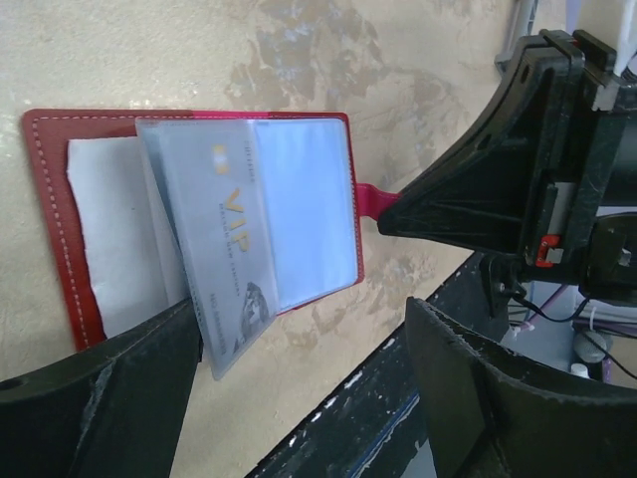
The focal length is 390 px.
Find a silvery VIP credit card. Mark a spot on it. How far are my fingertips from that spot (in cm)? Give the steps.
Where the fingertips would meet: pixel (303, 306), depth ≈ 14.8 cm
Silvery VIP credit card: pixel (209, 156), depth ≈ 14.5 cm
Forward = object depth - fingertip depth = 14.5 - 14.8 = -0.3 cm
Right of the fingertips ≈ -3.5 cm
Down from the fingertips ≈ -5.6 cm
Distance = √(forward² + right² + down²) = √((-0.3)² + (-3.5)² + (-5.6)²) = 6.6 cm
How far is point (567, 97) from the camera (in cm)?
15.4
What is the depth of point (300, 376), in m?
0.225
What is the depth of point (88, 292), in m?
0.142
